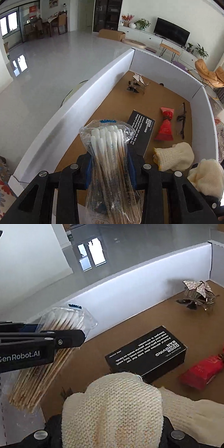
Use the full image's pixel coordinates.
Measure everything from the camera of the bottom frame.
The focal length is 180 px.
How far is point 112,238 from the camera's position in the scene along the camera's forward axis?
2624 millimetres

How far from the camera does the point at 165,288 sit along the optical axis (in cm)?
35.0

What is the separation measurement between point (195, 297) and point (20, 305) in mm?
2083

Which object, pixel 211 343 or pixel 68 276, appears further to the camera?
pixel 68 276

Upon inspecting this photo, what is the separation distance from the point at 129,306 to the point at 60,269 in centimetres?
203.3

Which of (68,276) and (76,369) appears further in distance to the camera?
(68,276)

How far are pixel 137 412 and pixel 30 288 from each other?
88.78 inches

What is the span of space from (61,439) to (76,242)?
357.9cm

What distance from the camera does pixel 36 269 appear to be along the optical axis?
1.93 meters

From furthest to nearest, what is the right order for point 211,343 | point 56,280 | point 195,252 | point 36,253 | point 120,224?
point 120,224 > point 56,280 > point 36,253 > point 195,252 > point 211,343

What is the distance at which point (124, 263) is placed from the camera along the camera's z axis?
5.999 ft

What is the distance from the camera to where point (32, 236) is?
5.509 ft

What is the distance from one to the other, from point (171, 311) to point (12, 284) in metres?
2.05

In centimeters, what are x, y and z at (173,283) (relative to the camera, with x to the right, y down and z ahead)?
(12.5, -11.0, 35.2)

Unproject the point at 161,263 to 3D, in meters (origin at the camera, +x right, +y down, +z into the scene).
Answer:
(0.089, -0.133, 0.307)

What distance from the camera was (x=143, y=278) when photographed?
0.31m

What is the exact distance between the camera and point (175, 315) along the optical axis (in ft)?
1.10

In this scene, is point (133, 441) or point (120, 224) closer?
point (133, 441)

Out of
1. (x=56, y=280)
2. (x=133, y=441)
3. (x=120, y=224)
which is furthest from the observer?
(x=120, y=224)

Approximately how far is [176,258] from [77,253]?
2554mm

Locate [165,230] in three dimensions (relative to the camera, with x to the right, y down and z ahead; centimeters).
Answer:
(81.2, -161.0, 237.2)

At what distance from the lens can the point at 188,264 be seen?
1.105ft

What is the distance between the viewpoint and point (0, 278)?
1730 millimetres
